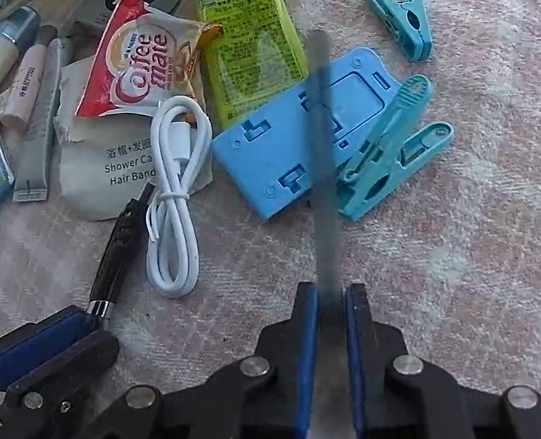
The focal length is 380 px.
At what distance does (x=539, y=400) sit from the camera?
58 millimetres

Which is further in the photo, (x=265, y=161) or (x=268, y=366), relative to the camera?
(x=265, y=161)

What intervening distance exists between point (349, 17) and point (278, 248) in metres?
0.113

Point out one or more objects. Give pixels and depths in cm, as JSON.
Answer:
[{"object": "light blue plastic phone stand", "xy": [287, 149], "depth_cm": 13.5}, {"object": "grey translucent plastic spoon", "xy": [324, 155], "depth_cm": 13.2}]

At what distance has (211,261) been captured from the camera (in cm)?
14.3

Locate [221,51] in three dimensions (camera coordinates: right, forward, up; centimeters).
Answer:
(-2.4, 15.3, 7.3)

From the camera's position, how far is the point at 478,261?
0.393ft

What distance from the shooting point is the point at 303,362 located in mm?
86

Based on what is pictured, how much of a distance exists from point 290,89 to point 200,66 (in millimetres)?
53

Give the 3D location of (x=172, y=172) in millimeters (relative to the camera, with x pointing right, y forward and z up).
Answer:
(-36, 133, 16)

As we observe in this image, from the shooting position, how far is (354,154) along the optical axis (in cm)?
13.0

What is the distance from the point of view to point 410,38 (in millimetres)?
135

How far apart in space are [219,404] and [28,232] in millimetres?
157

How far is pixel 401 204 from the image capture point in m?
0.131

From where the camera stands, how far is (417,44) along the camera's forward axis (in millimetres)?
132

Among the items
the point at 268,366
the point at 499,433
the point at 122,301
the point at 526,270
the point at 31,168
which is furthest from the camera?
the point at 31,168

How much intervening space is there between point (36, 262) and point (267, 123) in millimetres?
135

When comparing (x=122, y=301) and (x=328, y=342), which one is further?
(x=122, y=301)
